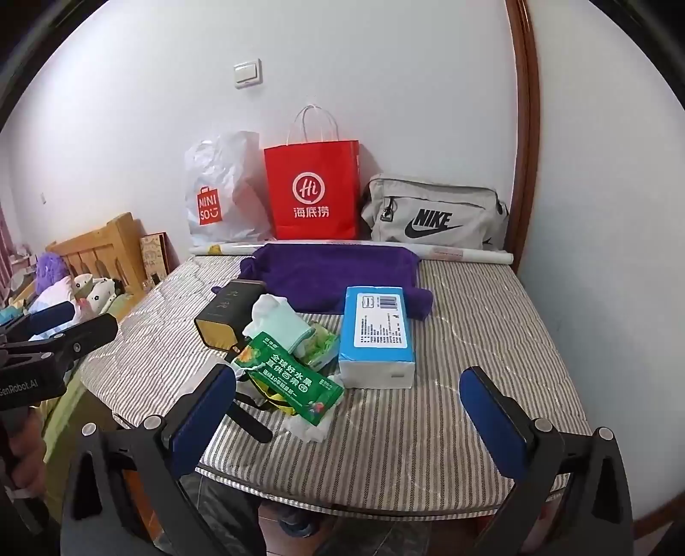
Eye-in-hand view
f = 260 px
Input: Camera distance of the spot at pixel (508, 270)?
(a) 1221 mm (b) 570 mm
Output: b
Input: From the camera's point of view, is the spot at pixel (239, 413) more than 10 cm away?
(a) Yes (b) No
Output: a
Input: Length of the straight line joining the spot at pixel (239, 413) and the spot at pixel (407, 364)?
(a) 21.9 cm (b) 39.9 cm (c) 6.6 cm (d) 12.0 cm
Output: a
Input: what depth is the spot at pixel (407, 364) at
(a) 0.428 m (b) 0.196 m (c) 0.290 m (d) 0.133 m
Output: c
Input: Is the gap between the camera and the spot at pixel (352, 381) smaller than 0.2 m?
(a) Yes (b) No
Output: b
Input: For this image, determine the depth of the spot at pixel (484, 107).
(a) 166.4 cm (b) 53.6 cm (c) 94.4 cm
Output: b
